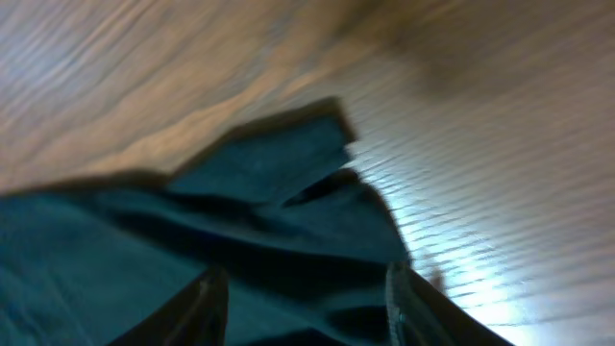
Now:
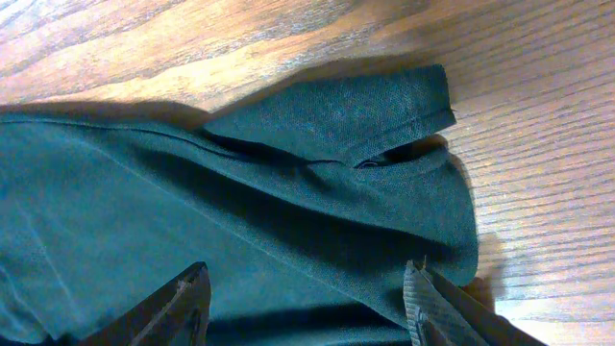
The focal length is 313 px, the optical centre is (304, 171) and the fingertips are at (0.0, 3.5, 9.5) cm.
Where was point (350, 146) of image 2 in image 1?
[275, 189]
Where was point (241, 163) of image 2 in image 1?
[197, 214]
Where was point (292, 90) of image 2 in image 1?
[223, 149]
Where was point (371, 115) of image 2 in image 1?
[284, 162]
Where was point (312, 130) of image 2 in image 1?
[244, 179]
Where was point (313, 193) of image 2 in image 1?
[257, 231]
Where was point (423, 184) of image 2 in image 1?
[344, 213]
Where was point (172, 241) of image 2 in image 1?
[159, 285]
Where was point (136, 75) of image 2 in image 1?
[111, 151]
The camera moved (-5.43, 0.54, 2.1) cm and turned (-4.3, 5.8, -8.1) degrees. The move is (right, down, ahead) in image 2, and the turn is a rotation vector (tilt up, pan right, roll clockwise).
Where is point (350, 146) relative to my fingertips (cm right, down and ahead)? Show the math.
Same point in image 1: (275, 189)
Lens distortion: small
With the camera's turn undone = (275, 189) rotated by (4.3, -5.8, 8.1) degrees = (242, 159)
Disparity in x = 242 - 350 = -108 px
Pixels from centre = 242 - 304 = -62 px
Depth = (focal length · move right - pixels from centre · move ahead) / disparity = (313 · (-5.43) - (-62) · 2.1) / (-108) = (-1699.59 - (-130.2)) / (-108) = -1569.39 / (-108) = 14.5 cm
Right of the camera = (x - centre x) · depth / focal length = (350 - 304) · 14.5 / 313 = 2.1 cm
Down from the camera = (y - centre y) · depth / focal length = (146 - 171) · 14.5 / 313 = -1.2 cm
Offset = (right, down, depth) - fingertips = (2.1, -1.2, 14.5) - (0.0, 3.5, 9.5) = (2.1, -4.7, 5.0) cm
Between the fingers? no
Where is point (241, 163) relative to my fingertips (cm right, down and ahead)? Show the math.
Same point in image 1: (197, 214)
Lens distortion: small
With the camera's turn undone = (197, 214) rotated by (4.3, -5.8, 8.1) degrees = (157, 173)
Disparity in x = 157 - 241 = -84 px
Pixels from centre = 157 - 304 = -147 px
Depth = (focal length · move right - pixels from centre · move ahead) / disparity = (313 · (-5.43) - (-147) · 2.1) / (-84) = (-1699.59 - (-308.7)) / (-84) = -1390.89 / (-84) = 16.6 cm
Right of the camera = (x - centre x) · depth / focal length = (241 - 304) · 16.6 / 313 = -3.3 cm
Down from the camera = (y - centre y) · depth / focal length = (163 - 171) · 16.6 / 313 = -0.4 cm
Offset = (right, down, depth) - fingertips = (-3.3, -0.4, 16.6) - (0.0, 3.5, 9.5) = (-3.3, -3.9, 7.1) cm
Between the fingers? no
